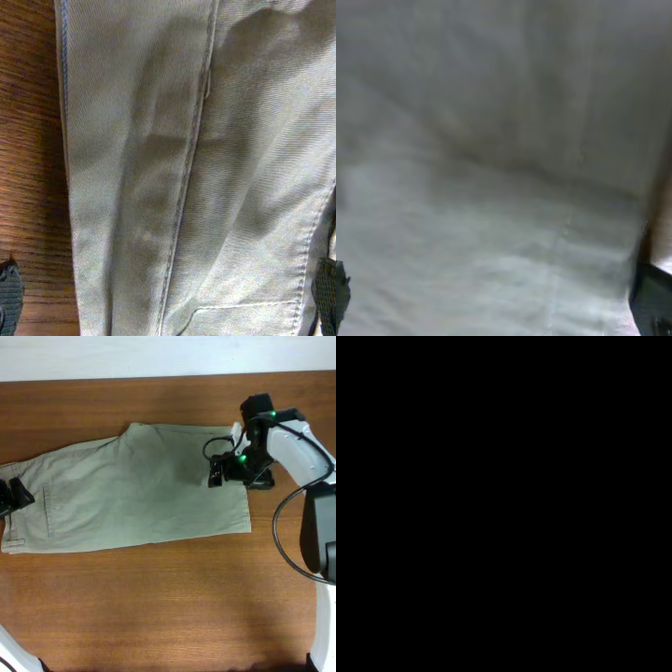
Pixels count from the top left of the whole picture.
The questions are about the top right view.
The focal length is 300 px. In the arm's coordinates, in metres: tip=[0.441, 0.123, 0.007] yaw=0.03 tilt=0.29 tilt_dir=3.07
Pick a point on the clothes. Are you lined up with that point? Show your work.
Clothes: pixel (454, 160)
Going straight down, the gripper lands at: (502, 243)
Offset right in the picture ≈ -0.017 m
Offset up in the picture ≈ 0.031 m
Picture right, in the arm's axes = (cos(yaw), sin(yaw)) = (cos(0.03), sin(0.03)) = (1.000, 0.030)
Picture up, in the arm's axes = (-sin(yaw), cos(yaw)) = (-0.030, 1.000)
Move = offset right × picture right + offset up × picture up = -0.017 × (1.000, 0.030) + 0.031 × (-0.030, 1.000) = (-0.018, 0.030) m
Goal = tip + move = (0.441, 0.123) + (-0.018, 0.030) = (0.423, 0.153) m
Length of the move = √((-0.018)² + 0.030²) = 0.035 m
Lined up (within 0.02 m)? 0.035 ≥ 0.02, so no
